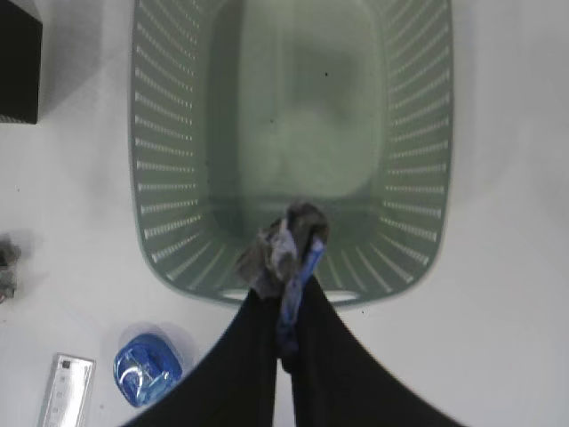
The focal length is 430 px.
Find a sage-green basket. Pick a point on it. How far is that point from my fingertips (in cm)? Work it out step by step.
Where the fingertips would meet: pixel (281, 288), depth ≈ 12.1 cm
Sage-green basket: pixel (169, 178), depth ≈ 25.7 cm
Ahead = object depth − fingertip depth = 25.7 − 12.1 = 13.6 cm
Right of the fingertips ≈ -6.8 cm
Down from the fingertips ≈ -3.6 cm
Distance = √(ahead² + right² + down²) = √(13.6² + (-6.8)² + (-3.6)²) = 15.6 cm
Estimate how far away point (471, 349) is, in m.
0.30
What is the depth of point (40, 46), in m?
0.31
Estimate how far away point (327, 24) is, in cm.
30.0
